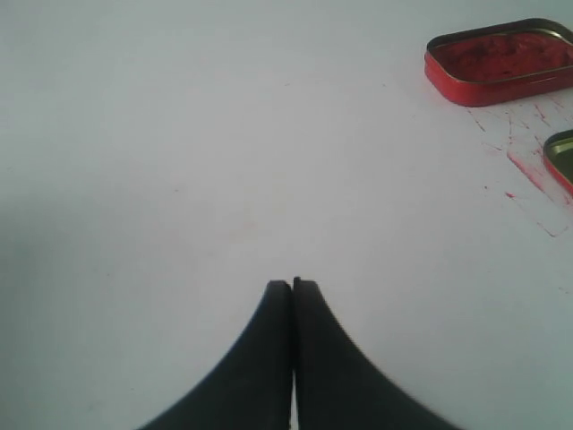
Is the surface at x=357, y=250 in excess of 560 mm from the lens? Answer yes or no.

no

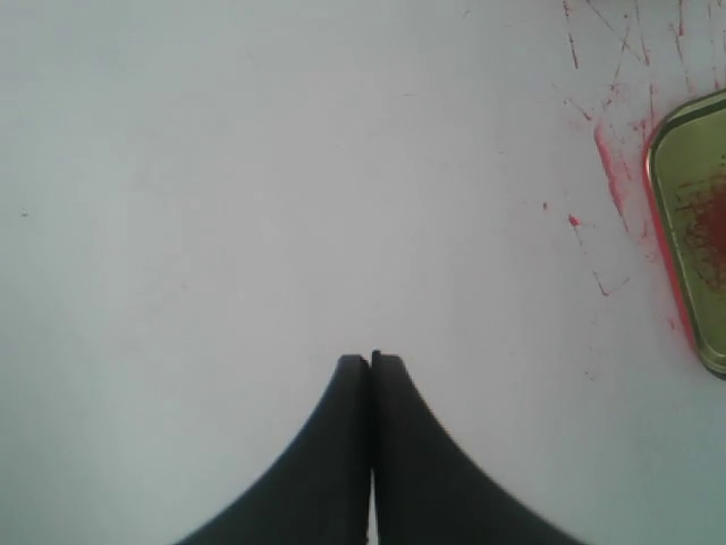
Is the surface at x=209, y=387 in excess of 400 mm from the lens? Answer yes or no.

no

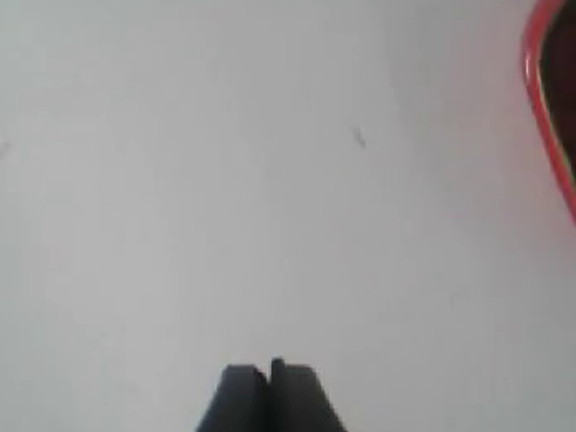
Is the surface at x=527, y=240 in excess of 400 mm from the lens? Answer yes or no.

no

